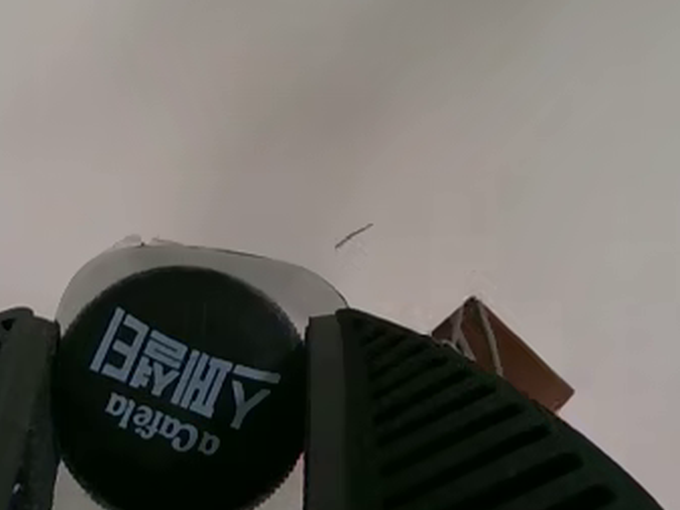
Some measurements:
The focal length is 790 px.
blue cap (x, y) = not visible
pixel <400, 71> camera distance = 15.7 inches
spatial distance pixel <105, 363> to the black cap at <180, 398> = 0.5 inches
